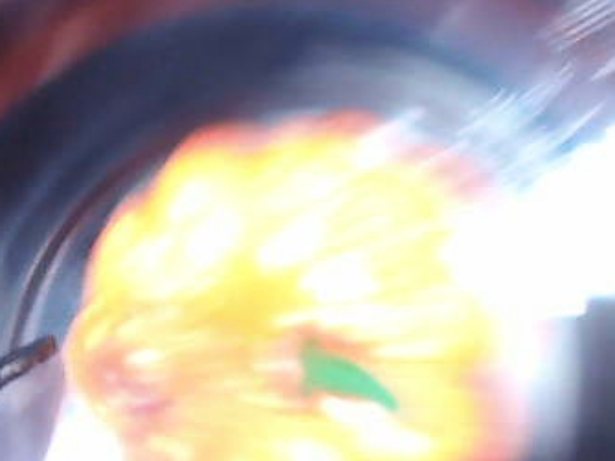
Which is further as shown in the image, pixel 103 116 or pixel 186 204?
pixel 103 116

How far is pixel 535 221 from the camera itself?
0.662 ft

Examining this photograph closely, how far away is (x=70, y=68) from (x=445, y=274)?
0.109m

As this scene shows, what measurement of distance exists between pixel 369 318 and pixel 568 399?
0.293ft

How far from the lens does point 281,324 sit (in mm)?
139

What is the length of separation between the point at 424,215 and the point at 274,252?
0.090ft

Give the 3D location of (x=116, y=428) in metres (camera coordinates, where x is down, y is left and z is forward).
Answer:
(0.033, 0.032, 0.143)

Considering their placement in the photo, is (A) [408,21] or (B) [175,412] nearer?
(B) [175,412]

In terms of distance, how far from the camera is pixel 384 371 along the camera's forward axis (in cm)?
14.2

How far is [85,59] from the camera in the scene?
0.200 metres

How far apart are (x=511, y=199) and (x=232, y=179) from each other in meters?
0.087

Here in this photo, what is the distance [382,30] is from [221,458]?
11.1 cm

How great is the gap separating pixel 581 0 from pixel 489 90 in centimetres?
3.3

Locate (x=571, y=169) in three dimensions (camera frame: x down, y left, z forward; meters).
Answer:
(-0.015, -0.064, 0.196)

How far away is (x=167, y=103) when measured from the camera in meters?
0.216

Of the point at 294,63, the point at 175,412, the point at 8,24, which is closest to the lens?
the point at 175,412

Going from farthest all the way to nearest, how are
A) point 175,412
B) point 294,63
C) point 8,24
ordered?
1. point 294,63
2. point 8,24
3. point 175,412

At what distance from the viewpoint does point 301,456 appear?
0.140 meters

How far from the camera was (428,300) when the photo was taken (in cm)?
14.2

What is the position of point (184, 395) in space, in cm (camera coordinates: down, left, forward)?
(2.7, 2.0, 14.0)

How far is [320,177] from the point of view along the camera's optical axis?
147 mm

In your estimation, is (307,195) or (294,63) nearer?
(307,195)

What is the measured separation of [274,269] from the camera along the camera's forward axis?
140 mm
